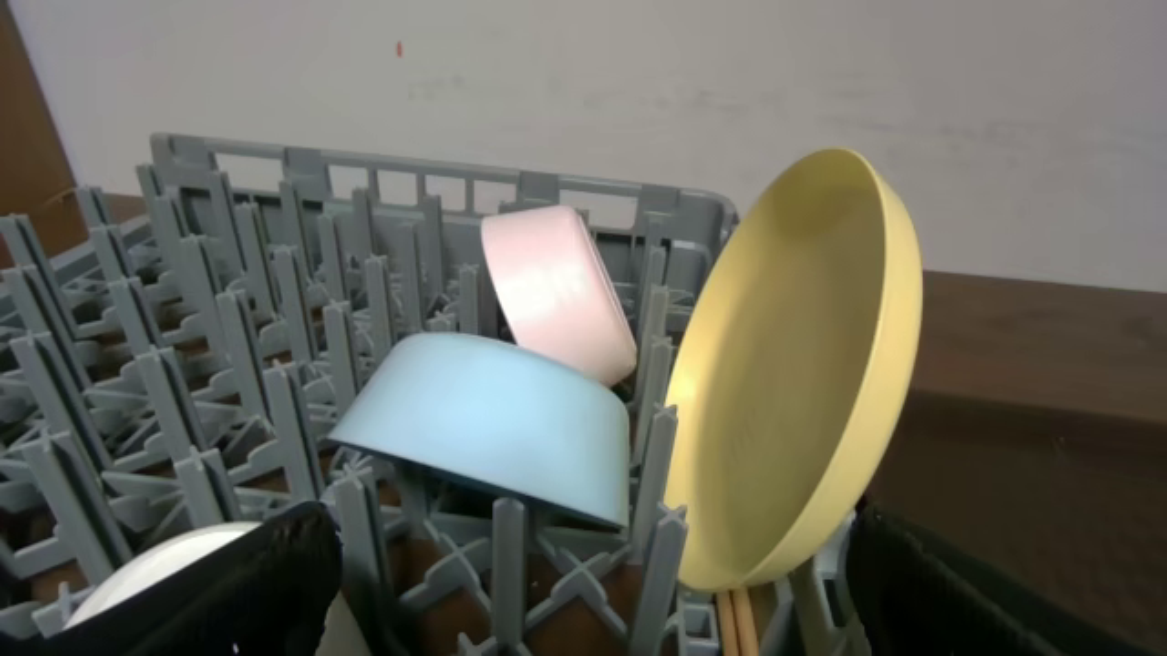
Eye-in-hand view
The yellow plate at (792, 372) stays put; if you carried the light blue bowl at (476, 409) there, would you move it right or left across the image?
right
Do you think the light blue bowl at (476, 409) is narrow enough for the gripper fingers if they open to 60 millimetres?
Yes.
